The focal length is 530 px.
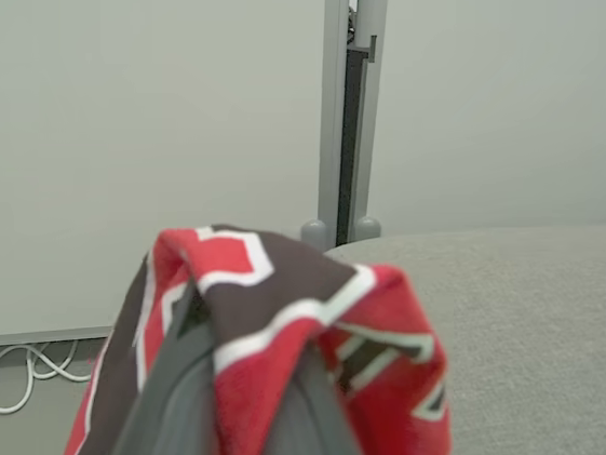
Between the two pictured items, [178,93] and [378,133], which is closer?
[178,93]

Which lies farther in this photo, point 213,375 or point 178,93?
point 178,93

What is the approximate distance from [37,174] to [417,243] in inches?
19.98

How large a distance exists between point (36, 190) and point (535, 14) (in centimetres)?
70.5

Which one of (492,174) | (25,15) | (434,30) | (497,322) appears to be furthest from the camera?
(492,174)

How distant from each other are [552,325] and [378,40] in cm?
45.2

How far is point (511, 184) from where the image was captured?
834 millimetres

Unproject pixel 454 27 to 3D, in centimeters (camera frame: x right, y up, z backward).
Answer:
(19.2, 25.8, -70.9)

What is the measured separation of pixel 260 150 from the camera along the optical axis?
0.74 m

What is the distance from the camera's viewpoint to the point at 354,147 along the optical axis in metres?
0.77

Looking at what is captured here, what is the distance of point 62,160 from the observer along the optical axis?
2.251ft

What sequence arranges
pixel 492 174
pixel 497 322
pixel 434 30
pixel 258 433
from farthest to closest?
1. pixel 492 174
2. pixel 434 30
3. pixel 497 322
4. pixel 258 433

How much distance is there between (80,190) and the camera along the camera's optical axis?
709mm

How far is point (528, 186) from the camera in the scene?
0.84 m

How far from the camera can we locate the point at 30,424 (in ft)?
2.41

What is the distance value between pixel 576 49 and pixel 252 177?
1.546 ft

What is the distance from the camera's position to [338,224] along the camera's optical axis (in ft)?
2.74

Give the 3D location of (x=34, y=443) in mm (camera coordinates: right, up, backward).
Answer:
(-379, -306, -703)

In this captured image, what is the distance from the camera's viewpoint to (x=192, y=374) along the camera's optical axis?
0.220ft

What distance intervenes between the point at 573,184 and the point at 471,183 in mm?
163

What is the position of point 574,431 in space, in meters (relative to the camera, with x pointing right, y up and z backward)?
(0.144, -0.109, -0.297)

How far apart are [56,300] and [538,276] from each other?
26.04 inches

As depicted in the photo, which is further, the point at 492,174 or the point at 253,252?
the point at 492,174
